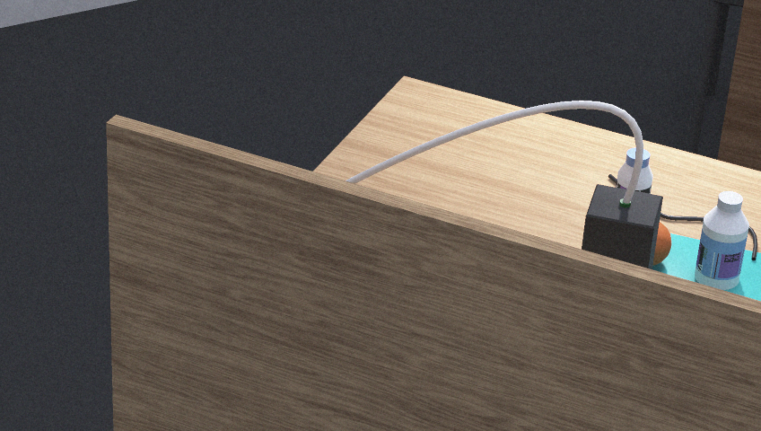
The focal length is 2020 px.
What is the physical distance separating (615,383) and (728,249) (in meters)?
0.520

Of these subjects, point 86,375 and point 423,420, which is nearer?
point 423,420

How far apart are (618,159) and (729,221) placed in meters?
0.329

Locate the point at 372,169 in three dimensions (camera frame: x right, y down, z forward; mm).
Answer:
(-9, -57, 2507)

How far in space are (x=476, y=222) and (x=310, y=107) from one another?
8.658 feet

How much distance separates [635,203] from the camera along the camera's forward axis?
2.446 metres

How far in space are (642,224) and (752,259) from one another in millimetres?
261

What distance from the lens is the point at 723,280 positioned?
8.314 feet

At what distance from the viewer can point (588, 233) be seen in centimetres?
243.2

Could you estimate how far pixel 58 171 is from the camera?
4.362 m

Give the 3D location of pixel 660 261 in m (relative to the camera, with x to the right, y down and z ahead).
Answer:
(0.355, 0.059, 2.563)

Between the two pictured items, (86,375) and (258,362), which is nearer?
(258,362)

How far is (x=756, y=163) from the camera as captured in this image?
428.6cm

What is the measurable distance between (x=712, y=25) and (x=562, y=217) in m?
1.727

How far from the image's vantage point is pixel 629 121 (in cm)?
238.9

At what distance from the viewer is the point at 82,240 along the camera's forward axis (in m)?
4.145

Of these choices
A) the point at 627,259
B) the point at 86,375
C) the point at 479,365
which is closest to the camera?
the point at 479,365

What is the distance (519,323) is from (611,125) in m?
2.646

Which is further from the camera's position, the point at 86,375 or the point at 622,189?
the point at 86,375

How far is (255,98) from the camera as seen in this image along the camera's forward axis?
15.322 ft

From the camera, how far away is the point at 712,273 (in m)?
2.531

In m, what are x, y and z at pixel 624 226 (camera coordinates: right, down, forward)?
(0.291, 0.013, 2.413)

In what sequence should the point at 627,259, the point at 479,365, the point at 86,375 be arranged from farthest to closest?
the point at 86,375, the point at 627,259, the point at 479,365
